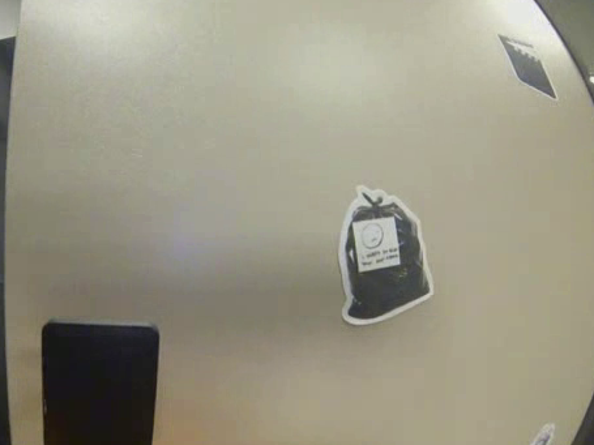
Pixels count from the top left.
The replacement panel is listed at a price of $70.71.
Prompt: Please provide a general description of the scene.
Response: The photo shows a smooth, beige surface viewed from close range, with a few stickers attached to it. One sticker depicts a black bag bearing a white label with a simple face drawn on it, and others are near the right edge. A dark, rectangular object with rounded upper corners is at the lower left.

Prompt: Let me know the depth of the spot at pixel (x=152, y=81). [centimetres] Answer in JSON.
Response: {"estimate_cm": 18}

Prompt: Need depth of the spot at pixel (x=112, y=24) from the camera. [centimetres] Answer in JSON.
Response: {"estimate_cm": 18}

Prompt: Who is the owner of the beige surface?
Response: The photo cannot tell.

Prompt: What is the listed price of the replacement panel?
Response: The replacement panel is listed at $70.71.

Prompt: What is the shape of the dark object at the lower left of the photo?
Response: Rectangular with rounded upper corners.

